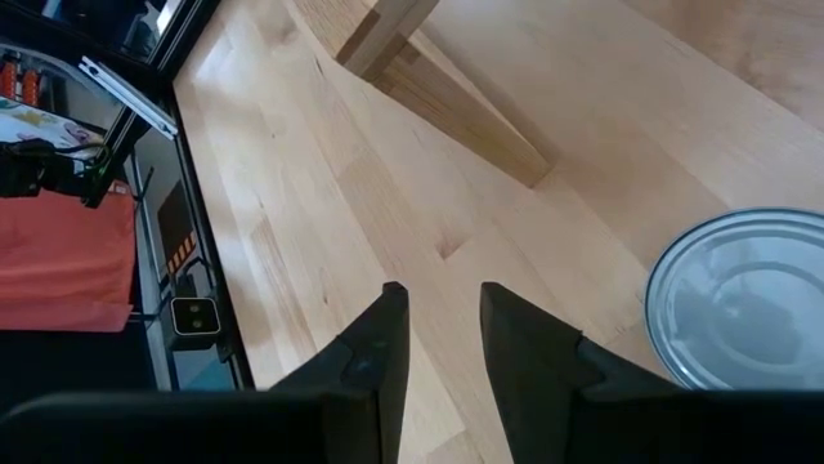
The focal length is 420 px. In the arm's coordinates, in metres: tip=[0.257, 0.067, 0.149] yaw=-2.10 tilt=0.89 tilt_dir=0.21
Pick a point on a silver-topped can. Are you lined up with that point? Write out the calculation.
Silver-topped can: at (746, 303)
Going straight down, the gripper lands at: (611, 322)
Offset right in the image ≈ 0.058 m
Offset up in the image ≈ 0.005 m
Image right, in the arm's axes = (cos(yaw), sin(yaw)) = (cos(-2.10), sin(-2.10)) = (-0.505, -0.863)
Image up, in the arm's axes = (-sin(yaw), cos(yaw)) = (0.863, -0.505)
Move = offset right × image right + offset up × image up = 0.058 × (-0.505, -0.863) + 0.005 × (0.863, -0.505) = (-0.025, -0.053) m
New position = tip + move = (0.257, 0.067) + (-0.025, -0.053) = (0.232, 0.014) m
Distance to move = √((-0.025)² + (-0.053)²) = 0.059 m
Lined up (within 0.02 m)? 0.059 ≥ 0.02, so no
